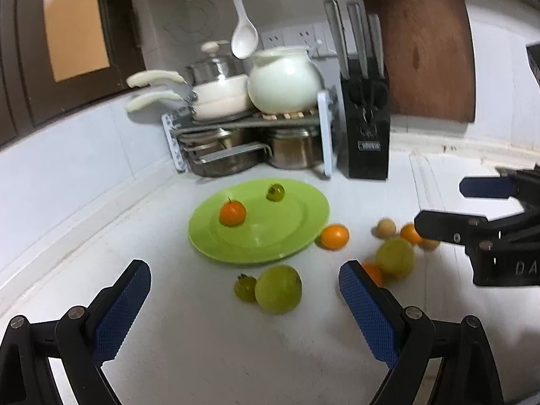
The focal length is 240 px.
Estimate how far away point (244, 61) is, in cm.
53.9
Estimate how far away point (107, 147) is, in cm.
47.7
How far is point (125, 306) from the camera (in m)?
0.081
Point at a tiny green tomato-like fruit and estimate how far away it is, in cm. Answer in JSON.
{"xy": [244, 288], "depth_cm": 24.8}
